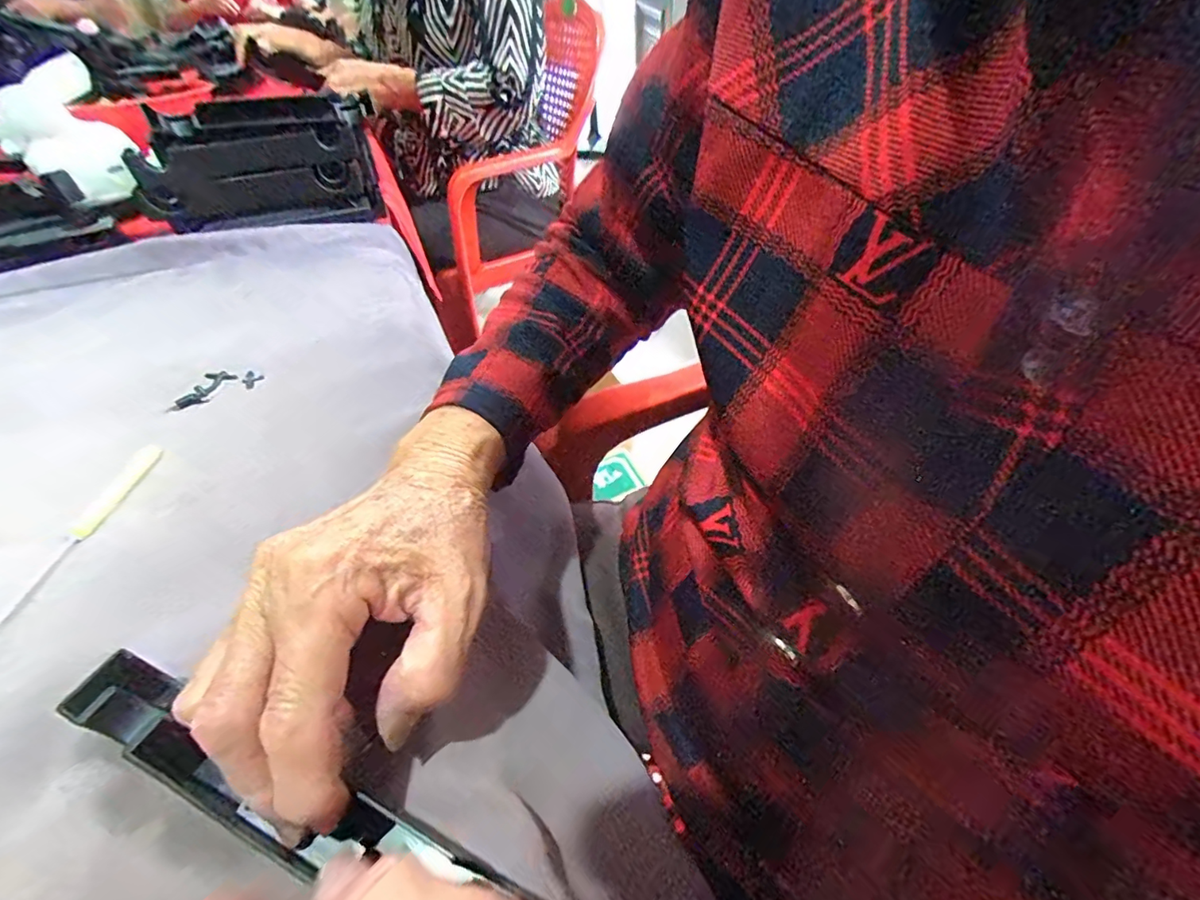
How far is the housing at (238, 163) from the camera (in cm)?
50.3
